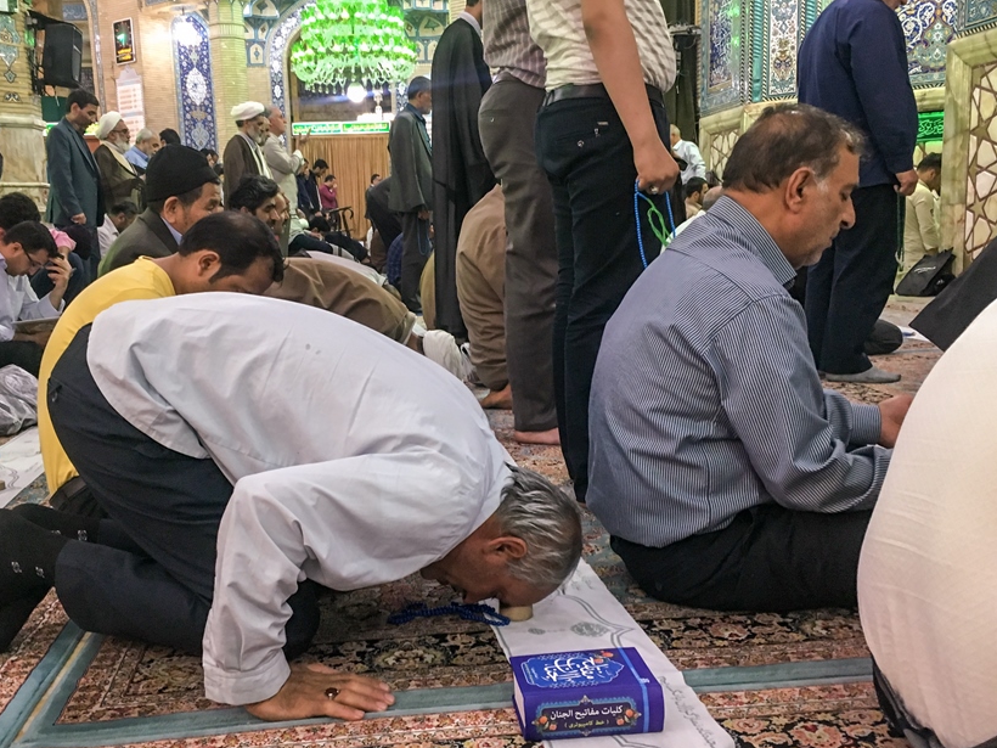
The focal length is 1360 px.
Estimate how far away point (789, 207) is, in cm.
250.9
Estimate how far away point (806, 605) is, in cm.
255.4
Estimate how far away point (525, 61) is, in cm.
328.2
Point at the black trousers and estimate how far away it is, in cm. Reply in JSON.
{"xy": [590, 247], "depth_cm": 295.8}
